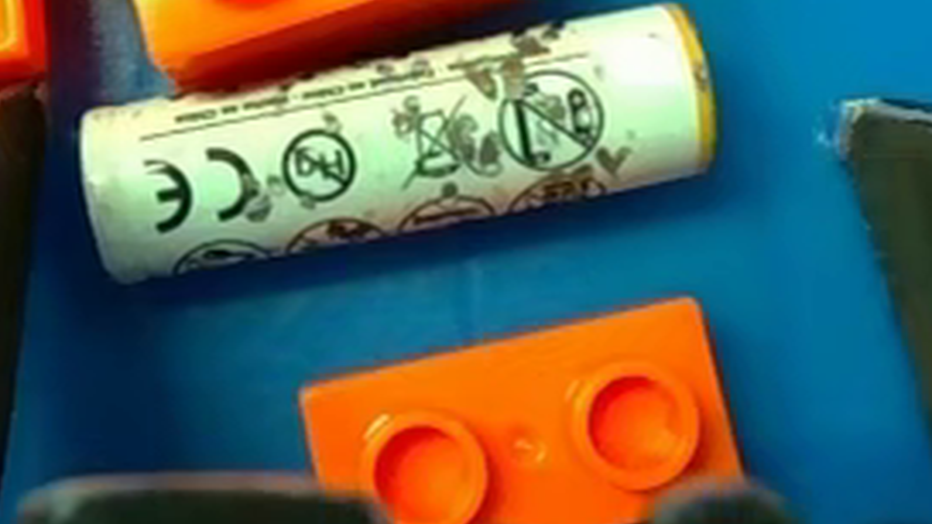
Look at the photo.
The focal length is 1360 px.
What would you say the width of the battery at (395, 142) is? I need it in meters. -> 0.012 m
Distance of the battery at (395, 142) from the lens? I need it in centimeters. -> 9.5 cm
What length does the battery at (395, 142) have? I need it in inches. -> 1.8 in
